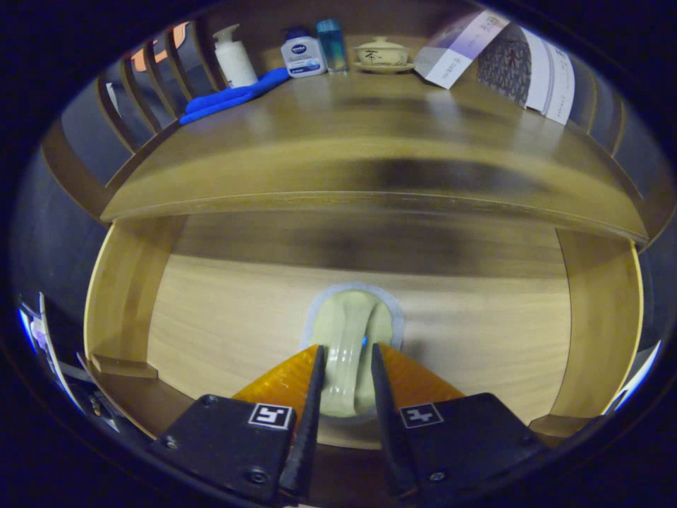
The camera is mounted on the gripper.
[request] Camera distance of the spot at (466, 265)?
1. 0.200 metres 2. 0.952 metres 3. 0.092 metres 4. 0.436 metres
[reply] 1. 0.200 metres
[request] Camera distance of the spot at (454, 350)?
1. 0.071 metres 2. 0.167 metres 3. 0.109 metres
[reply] 2. 0.167 metres
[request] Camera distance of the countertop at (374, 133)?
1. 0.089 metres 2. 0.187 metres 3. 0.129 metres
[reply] 3. 0.129 metres
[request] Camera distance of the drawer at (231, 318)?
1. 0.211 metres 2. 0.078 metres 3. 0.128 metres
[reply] 1. 0.211 metres
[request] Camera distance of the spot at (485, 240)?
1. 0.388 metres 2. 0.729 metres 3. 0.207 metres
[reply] 3. 0.207 metres
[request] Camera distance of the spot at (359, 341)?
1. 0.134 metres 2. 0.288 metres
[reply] 1. 0.134 metres
